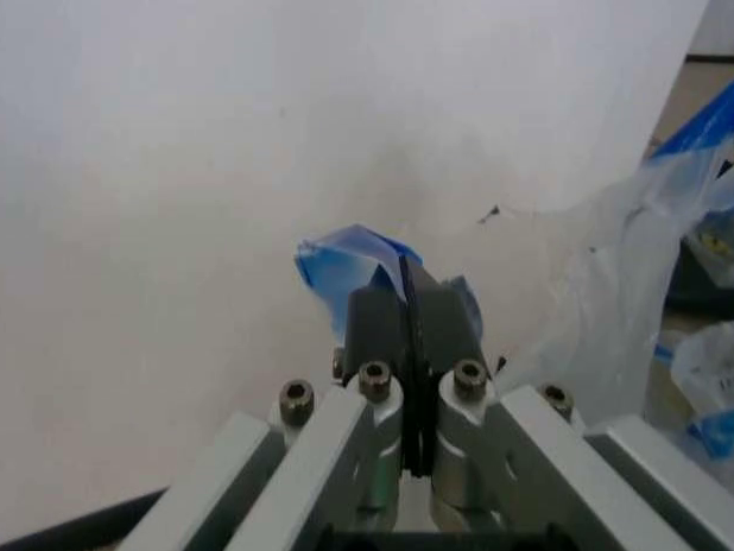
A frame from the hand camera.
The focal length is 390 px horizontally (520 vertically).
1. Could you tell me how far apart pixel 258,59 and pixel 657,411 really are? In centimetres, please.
81.6 cm
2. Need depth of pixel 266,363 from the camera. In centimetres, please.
46.3 cm
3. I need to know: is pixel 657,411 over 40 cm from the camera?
Yes
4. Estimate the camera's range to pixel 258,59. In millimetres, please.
315 mm
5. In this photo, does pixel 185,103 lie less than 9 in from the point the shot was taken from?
No
